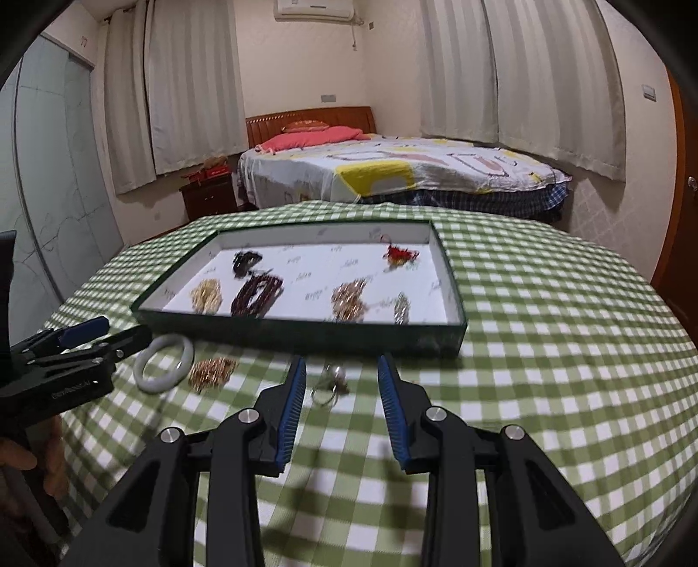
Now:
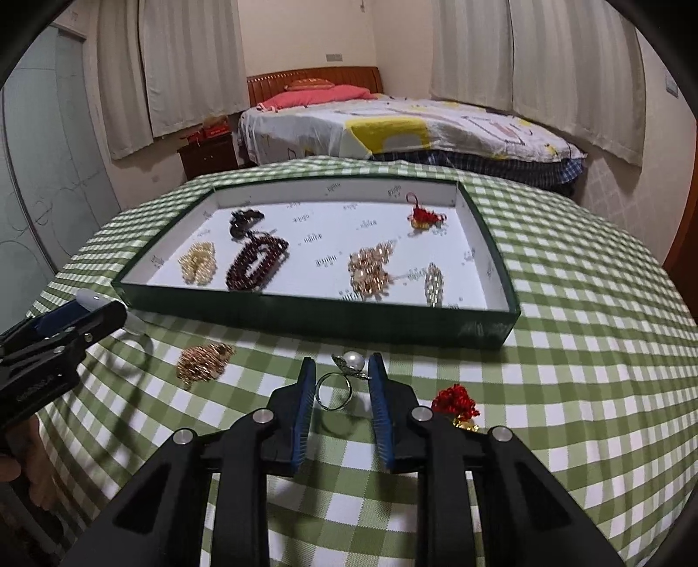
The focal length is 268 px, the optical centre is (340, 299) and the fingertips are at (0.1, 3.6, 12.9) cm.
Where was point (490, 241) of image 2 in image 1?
[449, 270]
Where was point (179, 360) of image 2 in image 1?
[191, 371]
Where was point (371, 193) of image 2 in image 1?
[355, 236]
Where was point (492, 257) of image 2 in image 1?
[451, 283]
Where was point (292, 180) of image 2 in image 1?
[287, 225]
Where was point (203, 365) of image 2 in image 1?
[212, 374]
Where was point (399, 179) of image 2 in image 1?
[380, 221]
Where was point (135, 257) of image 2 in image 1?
[149, 289]
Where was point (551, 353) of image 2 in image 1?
[506, 359]
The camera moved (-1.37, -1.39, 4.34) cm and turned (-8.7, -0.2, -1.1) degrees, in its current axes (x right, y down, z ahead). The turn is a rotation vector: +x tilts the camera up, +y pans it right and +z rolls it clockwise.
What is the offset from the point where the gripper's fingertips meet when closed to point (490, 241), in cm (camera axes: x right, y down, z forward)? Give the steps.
In image 1: (449, 270)
Lens distortion: too large to triangulate
Estimated depth ≈ 17.8 cm
Right of the camera ≈ 11.5 cm
Down from the camera ≈ -4.4 cm
Offset = (right, down, depth) − fingertips = (11.5, -4.4, 17.8) − (0.1, 3.6, 12.9) = (11.4, -8.0, 4.9) cm
Between the fingers? no
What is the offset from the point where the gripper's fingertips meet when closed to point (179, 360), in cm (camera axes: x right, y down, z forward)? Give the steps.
In image 1: (191, 371)
Lens distortion: significant, but it mostly cancels in the depth
Without the rotation = (191, 371) rotated by (8.7, 0.2, 1.1) degrees = (195, 326)
Disparity in y = 326 − 360 = -34 px
Pixels from centre = 326 − 299 = 27 px
Depth = (focal length × move down − pixels from centre × move ahead) / disparity = (268 × (-1.39) − 27 × 4.34) / (-34) = (-372.52 − 117.18) / (-34) = -489.7 / (-34) = 14.4 cm
Right of the camera ≈ -10.2 cm
Down from the camera ≈ 3.9 cm
Offset = (right, down, depth) − fingertips = (-10.2, 3.9, 14.4) − (0.1, 3.6, 12.9) = (-10.3, 0.3, 1.5) cm
Between the fingers? no
